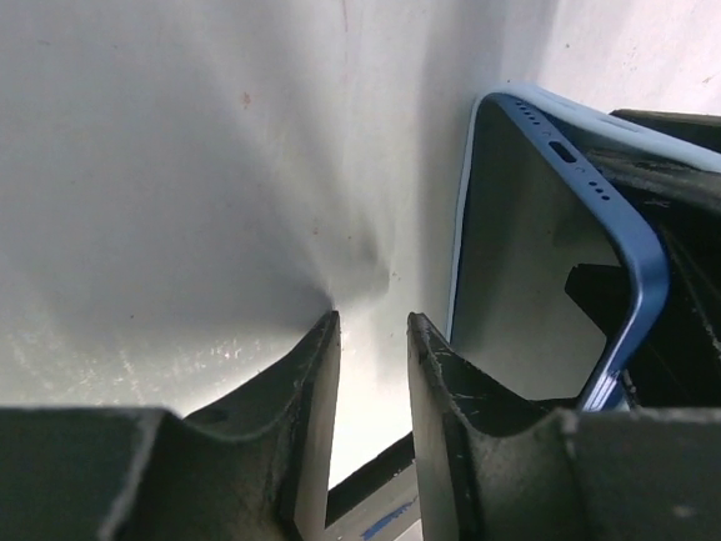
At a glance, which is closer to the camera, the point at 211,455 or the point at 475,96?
the point at 211,455

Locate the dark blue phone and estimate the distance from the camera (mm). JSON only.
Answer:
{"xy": [522, 263], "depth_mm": 133}

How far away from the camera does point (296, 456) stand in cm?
7.6

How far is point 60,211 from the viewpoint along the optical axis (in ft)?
0.276

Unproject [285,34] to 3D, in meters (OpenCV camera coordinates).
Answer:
(-0.014, -0.044, 0.090)

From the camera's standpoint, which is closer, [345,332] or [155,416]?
[155,416]

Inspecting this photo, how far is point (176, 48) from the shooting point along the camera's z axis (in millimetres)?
80

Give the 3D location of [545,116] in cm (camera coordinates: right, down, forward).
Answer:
(4.7, -3.9, 12.3)

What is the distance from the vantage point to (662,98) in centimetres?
21.7

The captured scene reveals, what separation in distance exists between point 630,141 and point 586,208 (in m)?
0.023

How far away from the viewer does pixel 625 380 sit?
10.9cm

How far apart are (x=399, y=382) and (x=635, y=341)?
0.126 m

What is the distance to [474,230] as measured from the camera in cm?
15.7

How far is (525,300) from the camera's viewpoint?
0.134m

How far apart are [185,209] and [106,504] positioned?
75 mm

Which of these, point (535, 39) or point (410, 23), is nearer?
point (410, 23)

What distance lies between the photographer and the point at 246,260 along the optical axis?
0.385 feet

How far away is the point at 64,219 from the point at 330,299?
0.254 ft
